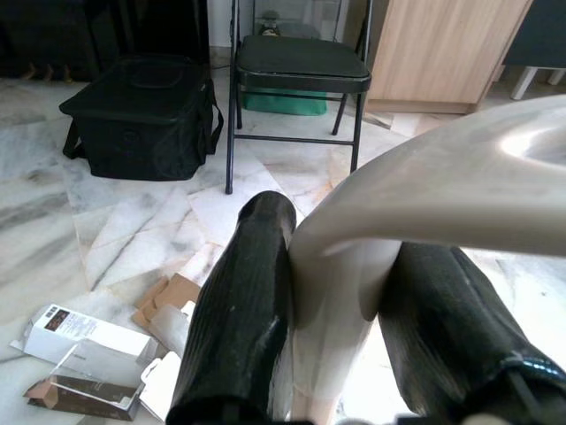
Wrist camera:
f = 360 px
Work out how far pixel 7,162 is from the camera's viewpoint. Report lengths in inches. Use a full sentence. Pixel 7,162 is at a depth of 45.2 in.
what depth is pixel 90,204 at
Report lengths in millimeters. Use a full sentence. Measured from the camera, pixel 90,204 is 1045 mm away.
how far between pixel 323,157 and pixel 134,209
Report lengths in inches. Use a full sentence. Pixel 323,157 and pixel 134,209 are 26.8 in apart.
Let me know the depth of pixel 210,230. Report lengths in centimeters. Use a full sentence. Pixel 210,230 is at a depth of 101.0 cm.
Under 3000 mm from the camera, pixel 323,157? Yep.
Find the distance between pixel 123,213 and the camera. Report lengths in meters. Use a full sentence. From the viewpoint of this photo, pixel 123,213 is 1.028 m away.
